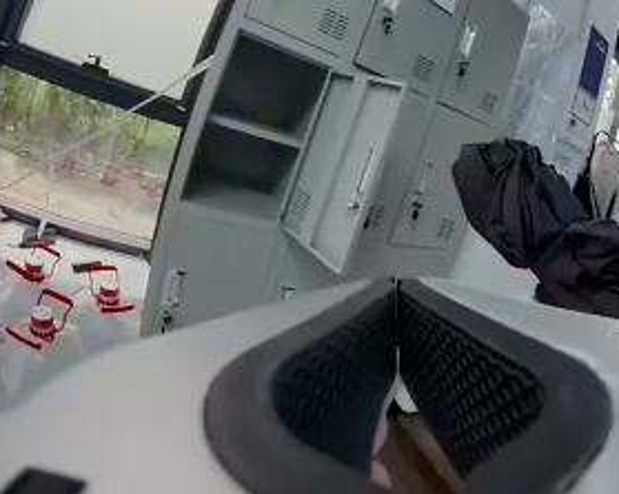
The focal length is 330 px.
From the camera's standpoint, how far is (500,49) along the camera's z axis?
0.818m

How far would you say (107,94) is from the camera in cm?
117.8

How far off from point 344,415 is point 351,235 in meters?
0.597

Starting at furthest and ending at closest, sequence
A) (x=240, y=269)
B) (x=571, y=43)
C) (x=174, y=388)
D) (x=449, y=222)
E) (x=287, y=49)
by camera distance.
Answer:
(x=571, y=43), (x=449, y=222), (x=240, y=269), (x=287, y=49), (x=174, y=388)

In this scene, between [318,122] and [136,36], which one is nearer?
[318,122]

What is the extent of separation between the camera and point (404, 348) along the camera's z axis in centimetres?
11.4

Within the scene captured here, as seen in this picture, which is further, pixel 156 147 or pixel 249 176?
pixel 156 147

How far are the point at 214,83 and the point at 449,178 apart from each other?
2.387 ft

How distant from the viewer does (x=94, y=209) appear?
147.4 cm

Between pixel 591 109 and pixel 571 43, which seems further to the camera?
pixel 591 109

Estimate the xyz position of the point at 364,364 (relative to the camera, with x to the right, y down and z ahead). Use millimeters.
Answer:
(15, 36, 104)

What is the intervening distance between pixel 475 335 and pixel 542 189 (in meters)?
0.188

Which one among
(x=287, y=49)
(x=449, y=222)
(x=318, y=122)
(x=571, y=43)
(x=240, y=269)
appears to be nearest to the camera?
(x=287, y=49)

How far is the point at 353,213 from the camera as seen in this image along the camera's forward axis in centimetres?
68.2

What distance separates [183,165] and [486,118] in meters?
0.900

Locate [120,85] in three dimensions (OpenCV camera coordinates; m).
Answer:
(-0.780, -0.574, 1.189)

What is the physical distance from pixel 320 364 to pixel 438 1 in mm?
983

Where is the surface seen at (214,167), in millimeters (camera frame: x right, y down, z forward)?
(-332, -257, 1144)

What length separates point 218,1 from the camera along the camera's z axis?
3.774ft

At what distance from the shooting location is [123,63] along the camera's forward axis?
1.178 m

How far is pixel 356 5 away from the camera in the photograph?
667 mm

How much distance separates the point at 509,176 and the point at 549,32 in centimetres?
192.3

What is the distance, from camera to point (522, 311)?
0.084m
